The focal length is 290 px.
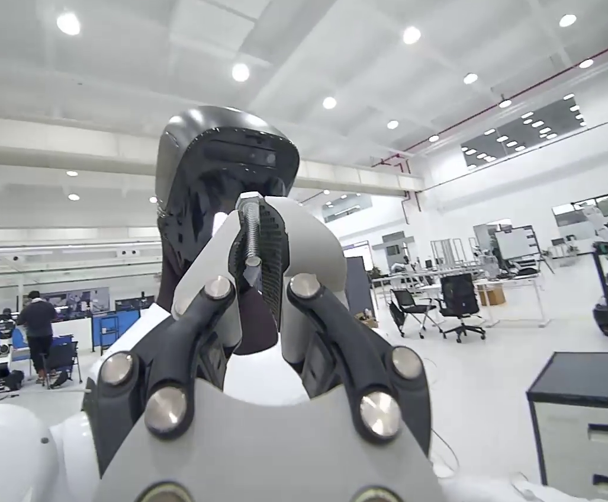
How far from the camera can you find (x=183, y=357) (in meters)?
0.07

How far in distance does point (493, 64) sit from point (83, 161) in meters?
5.90

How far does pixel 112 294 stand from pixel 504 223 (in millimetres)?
7406

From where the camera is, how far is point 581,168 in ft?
14.03

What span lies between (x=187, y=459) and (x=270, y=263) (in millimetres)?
73

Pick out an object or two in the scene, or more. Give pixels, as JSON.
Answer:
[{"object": "threaded metal bolt", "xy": [251, 239]}]

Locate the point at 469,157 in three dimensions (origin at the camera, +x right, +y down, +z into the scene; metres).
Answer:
(3.290, -1.856, 5.735)

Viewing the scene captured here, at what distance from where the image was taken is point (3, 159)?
9.699 feet

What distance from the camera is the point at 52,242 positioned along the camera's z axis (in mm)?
4765

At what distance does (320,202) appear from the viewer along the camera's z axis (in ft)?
20.51

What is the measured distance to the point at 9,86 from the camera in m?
2.61

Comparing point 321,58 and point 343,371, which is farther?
point 321,58

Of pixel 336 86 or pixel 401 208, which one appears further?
pixel 401 208

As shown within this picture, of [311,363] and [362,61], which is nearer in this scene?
[311,363]

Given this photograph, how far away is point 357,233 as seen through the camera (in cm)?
638.5

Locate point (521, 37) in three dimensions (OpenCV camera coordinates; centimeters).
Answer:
(285.1, -274.0, 343.5)

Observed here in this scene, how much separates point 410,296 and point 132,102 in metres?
4.58

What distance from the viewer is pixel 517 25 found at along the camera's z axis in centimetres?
324.1
